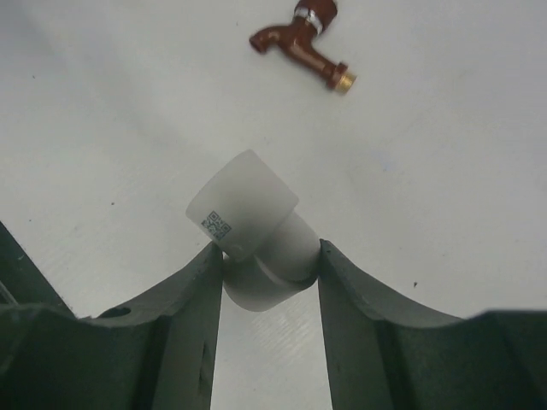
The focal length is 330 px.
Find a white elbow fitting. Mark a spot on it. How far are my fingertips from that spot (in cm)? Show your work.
Where the fingertips would meet: at (271, 248), depth ≈ 14.9 cm
White elbow fitting: at (244, 208), depth ≈ 12.9 cm
Ahead = object depth - fingertip depth = 12.9 - 14.9 = -2.0 cm
Right of the fingertips ≈ -1.0 cm
Down from the fingertips ≈ -1.8 cm
Straight-line distance = √(ahead² + right² + down²) = √((-2.0)² + (-1.0)² + (-1.8)²) = 2.9 cm
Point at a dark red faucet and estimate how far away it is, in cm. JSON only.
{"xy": [314, 14], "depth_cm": 31.1}
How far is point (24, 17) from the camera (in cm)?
31.1
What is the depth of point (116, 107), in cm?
30.8
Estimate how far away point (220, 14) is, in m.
0.33
